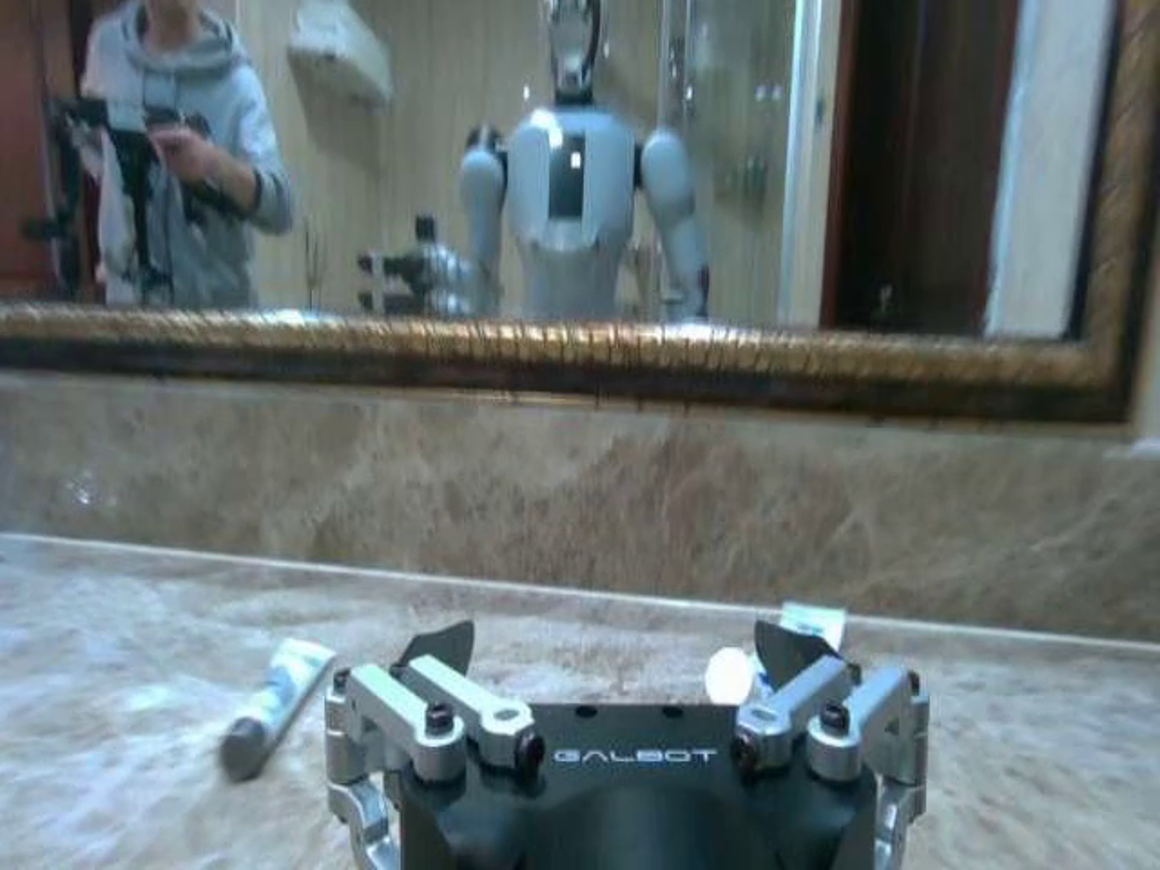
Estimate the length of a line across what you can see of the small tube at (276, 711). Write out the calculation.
True size ≈ 2.7 cm
Edges: (252, 696), (292, 721)
Size in pixels = √((292 − 252)² + (721 − 696)²) = 47 px
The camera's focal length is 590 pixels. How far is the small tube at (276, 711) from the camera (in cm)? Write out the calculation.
Depth = focal length × true size / size in pixels = 590 × 2.7 / 47 = 33.9 cm
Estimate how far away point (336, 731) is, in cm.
15.3
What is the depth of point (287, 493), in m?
0.55
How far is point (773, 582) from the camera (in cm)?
50.2
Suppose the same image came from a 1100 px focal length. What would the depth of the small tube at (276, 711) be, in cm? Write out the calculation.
Depth = focal length × true size / size in pixels = 1100 × 2.7 / 47 = 63.2 cm
